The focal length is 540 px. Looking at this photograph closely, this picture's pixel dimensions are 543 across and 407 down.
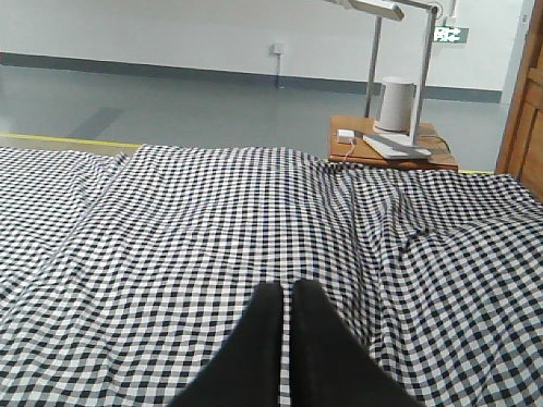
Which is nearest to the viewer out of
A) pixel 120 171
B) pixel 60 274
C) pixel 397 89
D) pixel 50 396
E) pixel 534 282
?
pixel 50 396

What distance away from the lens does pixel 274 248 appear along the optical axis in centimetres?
91.6

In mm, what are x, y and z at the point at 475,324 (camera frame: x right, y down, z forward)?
(281, 167, 745)

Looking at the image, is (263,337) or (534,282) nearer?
(263,337)

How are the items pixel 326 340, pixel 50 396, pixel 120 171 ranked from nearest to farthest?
1. pixel 326 340
2. pixel 50 396
3. pixel 120 171

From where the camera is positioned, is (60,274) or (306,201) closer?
(60,274)

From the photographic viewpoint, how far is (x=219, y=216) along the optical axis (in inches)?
40.84

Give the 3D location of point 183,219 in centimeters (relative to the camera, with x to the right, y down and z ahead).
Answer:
(-16.7, 3.0, 103.7)

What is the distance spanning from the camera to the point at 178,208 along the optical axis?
1091 millimetres

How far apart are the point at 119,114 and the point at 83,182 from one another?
2342 mm

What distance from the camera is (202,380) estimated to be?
0.256ft

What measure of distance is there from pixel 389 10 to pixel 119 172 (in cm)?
75.3

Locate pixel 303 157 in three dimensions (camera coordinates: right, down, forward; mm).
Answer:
(83, -119, 1377)

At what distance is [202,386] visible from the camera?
78mm

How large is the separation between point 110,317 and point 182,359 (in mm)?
147

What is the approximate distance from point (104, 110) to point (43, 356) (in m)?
3.188

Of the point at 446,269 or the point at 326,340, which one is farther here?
the point at 446,269

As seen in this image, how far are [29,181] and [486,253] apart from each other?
104.6 centimetres

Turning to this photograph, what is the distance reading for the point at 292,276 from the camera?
0.845 meters

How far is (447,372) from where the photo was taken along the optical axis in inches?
28.25

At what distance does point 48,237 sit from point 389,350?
701 millimetres

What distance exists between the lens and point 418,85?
1.632 metres

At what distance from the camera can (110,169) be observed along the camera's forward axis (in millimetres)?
1427
